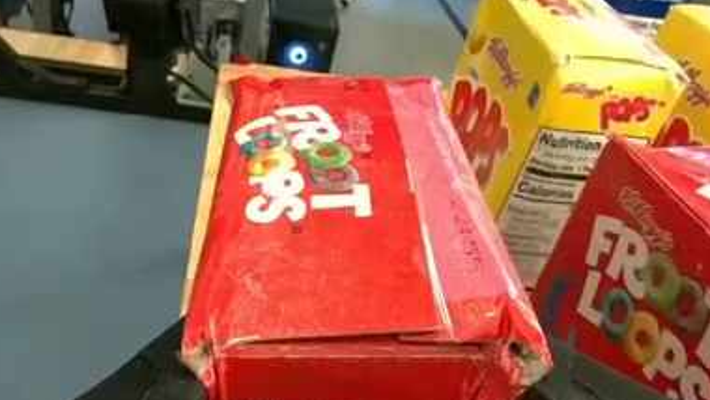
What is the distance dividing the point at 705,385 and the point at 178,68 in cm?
63.6

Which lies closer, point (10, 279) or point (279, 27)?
point (10, 279)

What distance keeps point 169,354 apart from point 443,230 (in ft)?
0.130

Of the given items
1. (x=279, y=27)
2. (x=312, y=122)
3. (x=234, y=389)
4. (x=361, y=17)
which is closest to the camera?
(x=234, y=389)

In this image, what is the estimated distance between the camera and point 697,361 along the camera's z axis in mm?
112

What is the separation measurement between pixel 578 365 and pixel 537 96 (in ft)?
0.405

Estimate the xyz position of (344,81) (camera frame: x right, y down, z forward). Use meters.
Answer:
(-0.002, -0.023, 0.117)

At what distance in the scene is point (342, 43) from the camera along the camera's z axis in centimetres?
339.0

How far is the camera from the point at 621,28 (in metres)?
0.194

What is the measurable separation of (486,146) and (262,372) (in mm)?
160

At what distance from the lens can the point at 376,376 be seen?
0.070 meters

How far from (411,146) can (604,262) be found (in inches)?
2.43

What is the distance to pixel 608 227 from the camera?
0.136 m

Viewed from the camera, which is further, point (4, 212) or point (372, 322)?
point (4, 212)

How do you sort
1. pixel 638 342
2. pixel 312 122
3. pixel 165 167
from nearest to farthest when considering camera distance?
1. pixel 312 122
2. pixel 638 342
3. pixel 165 167

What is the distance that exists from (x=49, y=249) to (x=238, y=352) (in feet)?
1.512

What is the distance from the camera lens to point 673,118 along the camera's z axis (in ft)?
0.780

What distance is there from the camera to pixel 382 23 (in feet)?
12.374

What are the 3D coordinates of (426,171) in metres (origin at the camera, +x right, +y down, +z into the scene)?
(0.011, -0.004, 0.096)

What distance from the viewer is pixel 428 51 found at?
3.541 metres

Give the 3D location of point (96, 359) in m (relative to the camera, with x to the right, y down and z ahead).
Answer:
(-0.175, 0.108, 0.394)

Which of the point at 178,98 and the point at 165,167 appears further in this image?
the point at 178,98

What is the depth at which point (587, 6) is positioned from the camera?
0.205m
